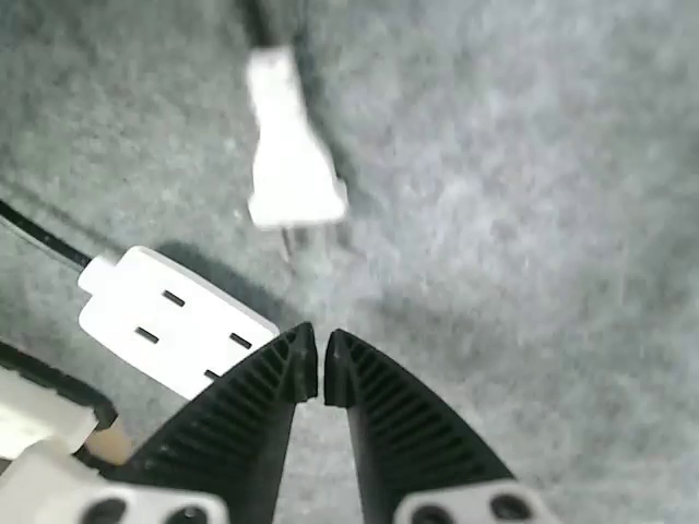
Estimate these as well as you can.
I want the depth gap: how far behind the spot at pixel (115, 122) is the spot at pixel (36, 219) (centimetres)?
The spot at pixel (36, 219) sits deeper in the scene than the spot at pixel (115, 122), by 2.3 cm.
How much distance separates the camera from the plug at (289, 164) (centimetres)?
The distance from the camera to the plug at (289, 164) is 12.4 cm.
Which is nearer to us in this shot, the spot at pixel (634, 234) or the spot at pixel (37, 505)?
Of the spot at pixel (634, 234) and the spot at pixel (37, 505), the one in front from the camera's view is the spot at pixel (634, 234).
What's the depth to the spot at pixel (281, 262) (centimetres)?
The camera sees the spot at pixel (281, 262) at a depth of 14.3 cm.
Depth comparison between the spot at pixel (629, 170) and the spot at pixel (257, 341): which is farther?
Looking at the spot at pixel (629, 170) and the spot at pixel (257, 341), the one further back is the spot at pixel (257, 341).
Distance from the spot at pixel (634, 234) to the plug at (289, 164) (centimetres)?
Going straight from the plug at (289, 164) to the spot at pixel (634, 234) covers 8.6 cm.
